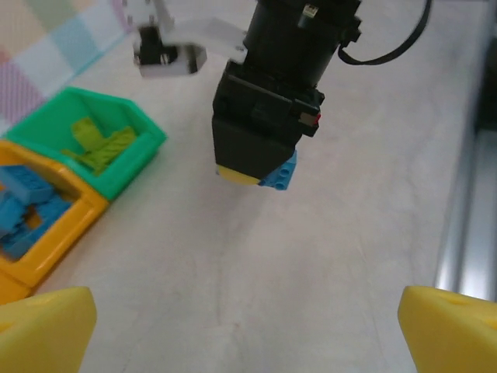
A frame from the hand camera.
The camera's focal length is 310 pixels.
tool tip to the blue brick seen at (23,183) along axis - 10.8in
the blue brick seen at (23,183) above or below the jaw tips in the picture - above
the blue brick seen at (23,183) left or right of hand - left
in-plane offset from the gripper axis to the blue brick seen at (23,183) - left by 10.9in, down by 3.5in
